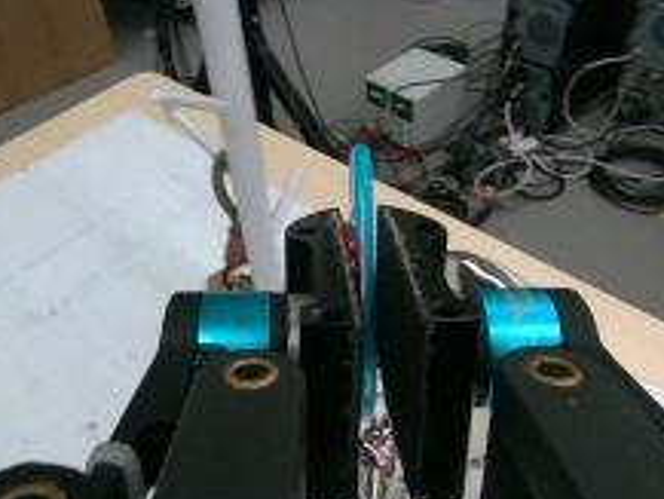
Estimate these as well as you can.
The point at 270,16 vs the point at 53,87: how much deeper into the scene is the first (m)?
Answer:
0.3m
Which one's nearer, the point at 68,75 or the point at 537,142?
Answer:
The point at 537,142
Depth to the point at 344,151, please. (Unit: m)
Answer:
1.6m
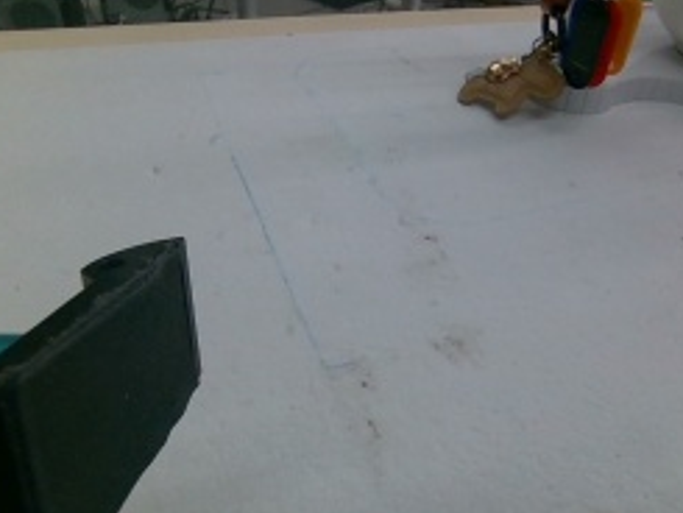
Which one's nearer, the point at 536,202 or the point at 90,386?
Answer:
The point at 90,386
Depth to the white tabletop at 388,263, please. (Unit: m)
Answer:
0.2m
